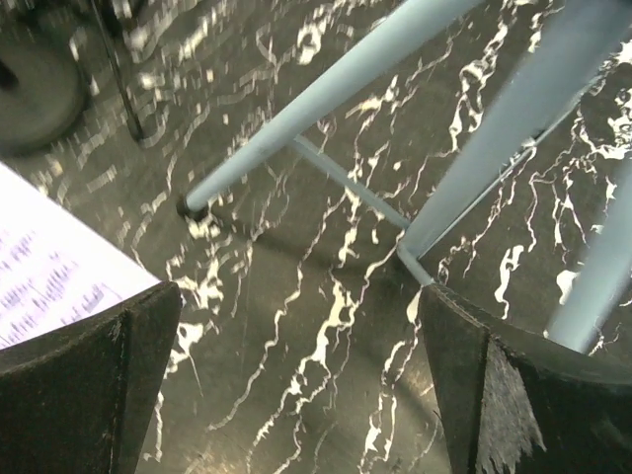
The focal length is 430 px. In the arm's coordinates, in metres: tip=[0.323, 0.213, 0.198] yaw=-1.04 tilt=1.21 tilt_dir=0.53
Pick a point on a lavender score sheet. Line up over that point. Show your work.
Lavender score sheet: at (13, 272)
Going straight down, the gripper lands at: (306, 346)
Gap right in the picture ≈ -0.228 m
Gap up in the picture ≈ 0.055 m
Picture right, in the arm's axes = (cos(yaw), sin(yaw)) = (cos(-1.04), sin(-1.04)) = (0.506, -0.862)
Picture up, in the arm's axes = (-sin(yaw), cos(yaw)) = (0.862, 0.506)
Move = gap right × picture right + gap up × picture up = -0.228 × (0.506, -0.862) + 0.055 × (0.862, 0.506) = (-0.068, 0.224) m
Goal = tip + move = (0.323, 0.213) + (-0.068, 0.224) = (0.255, 0.437) m
Length of the move = √((-0.068)² + 0.224²) = 0.234 m
Lined up before the move (within 0.02 m)? 0.234 ≥ 0.02, so no
